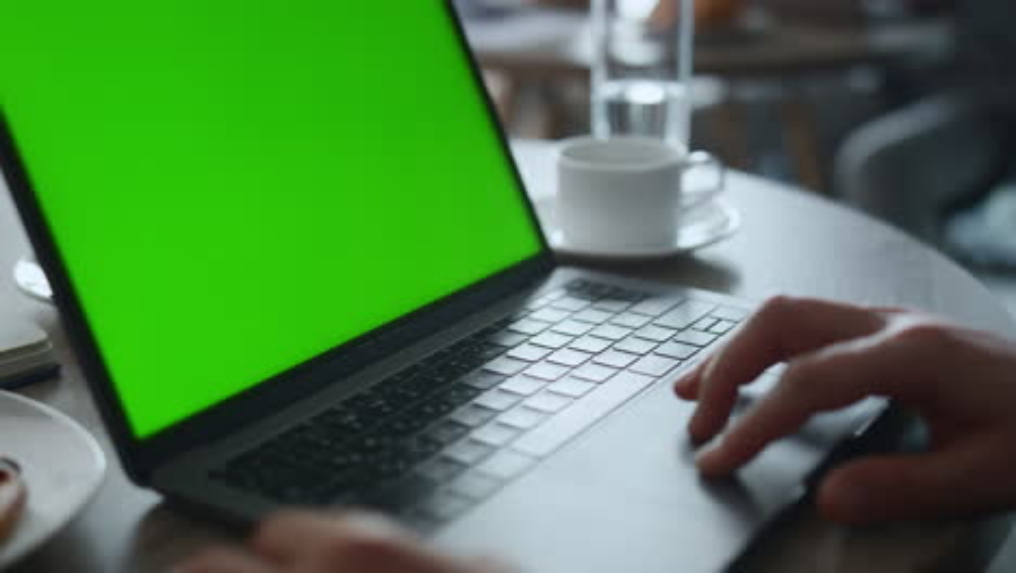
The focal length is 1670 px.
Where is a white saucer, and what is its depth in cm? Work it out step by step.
Pixel: (687, 237)
Endpoints: (548, 237), (739, 226)
Apparent size = √((739 − 548)² + (237 − 226)²) = 191 px
Physical size ≈ 12.4 cm
Distance from the camera = focal length × physical size ÷ apparent size = 1670 × 12.4 ÷ 191 = 108.4 cm
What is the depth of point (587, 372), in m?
0.831
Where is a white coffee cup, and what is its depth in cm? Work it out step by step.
Pixel: (628, 192)
Endpoints: (559, 198), (721, 181)
Apparent size = √((721 − 559)² + (198 − 181)²) = 163 px
Physical size ≈ 10.1 cm
Distance from the camera = focal length × physical size ÷ apparent size = 1670 × 10.1 ÷ 163 = 103.5 cm
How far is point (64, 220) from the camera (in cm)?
74.0
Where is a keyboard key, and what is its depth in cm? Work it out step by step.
Pixel: (580, 415)
Endpoints: (485, 463), (648, 376)
Apparent size = √((648 − 485)² + (463 − 376)²) = 185 px
Physical size ≈ 8.7 cm
Distance from the camera = focal length × physical size ÷ apparent size = 1670 × 8.7 ÷ 185 = 78.5 cm
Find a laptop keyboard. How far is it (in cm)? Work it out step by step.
Pixel: (485, 406)
Endpoints: (229, 485), (745, 311)
Apparent size = √((745 − 229)² + (485 − 311)²) = 545 px
Physical size ≈ 25.7 cm
Distance from the camera = focal length × physical size ÷ apparent size = 1670 × 25.7 ÷ 545 = 78.8 cm
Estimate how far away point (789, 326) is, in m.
0.783
